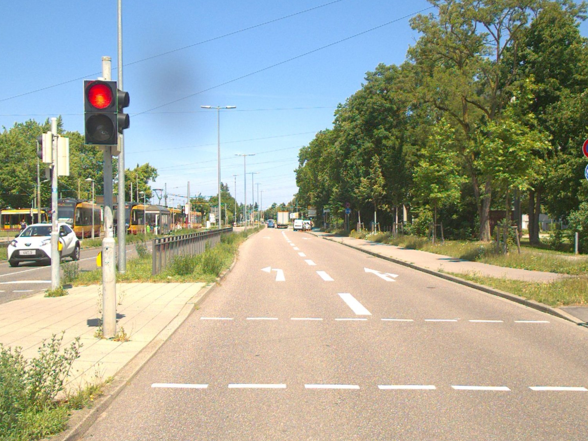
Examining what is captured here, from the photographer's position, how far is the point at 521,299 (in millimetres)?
12073

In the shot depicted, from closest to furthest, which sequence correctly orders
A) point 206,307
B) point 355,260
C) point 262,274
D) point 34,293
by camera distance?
1. point 206,307
2. point 34,293
3. point 262,274
4. point 355,260

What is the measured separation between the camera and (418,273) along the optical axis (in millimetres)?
18746

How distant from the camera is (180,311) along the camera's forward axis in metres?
10.2

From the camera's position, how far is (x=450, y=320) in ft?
32.2

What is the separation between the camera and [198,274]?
15774mm

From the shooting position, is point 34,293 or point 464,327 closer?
point 464,327

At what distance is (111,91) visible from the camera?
749cm

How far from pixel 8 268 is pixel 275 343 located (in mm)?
17922

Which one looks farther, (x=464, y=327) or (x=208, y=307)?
(x=208, y=307)

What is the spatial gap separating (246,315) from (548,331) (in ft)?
14.9

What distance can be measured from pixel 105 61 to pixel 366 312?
558 centimetres

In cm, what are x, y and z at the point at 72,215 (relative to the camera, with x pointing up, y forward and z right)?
(45, 5619, -1984)

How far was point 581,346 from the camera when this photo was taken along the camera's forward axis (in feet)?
25.9

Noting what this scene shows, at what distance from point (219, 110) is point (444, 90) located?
15935 millimetres

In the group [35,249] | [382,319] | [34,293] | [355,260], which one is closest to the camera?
[382,319]

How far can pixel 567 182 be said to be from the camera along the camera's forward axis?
31325 millimetres

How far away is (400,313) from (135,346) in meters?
4.85

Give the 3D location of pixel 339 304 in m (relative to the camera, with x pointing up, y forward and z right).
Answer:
(-1.47, 11.60, 0.85)

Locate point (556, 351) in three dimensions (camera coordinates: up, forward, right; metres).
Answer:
(-1.49, 7.54, 3.13)

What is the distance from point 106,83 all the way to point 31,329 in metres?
3.24

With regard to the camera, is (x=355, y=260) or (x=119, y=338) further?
(x=355, y=260)

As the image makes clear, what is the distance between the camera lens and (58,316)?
922cm
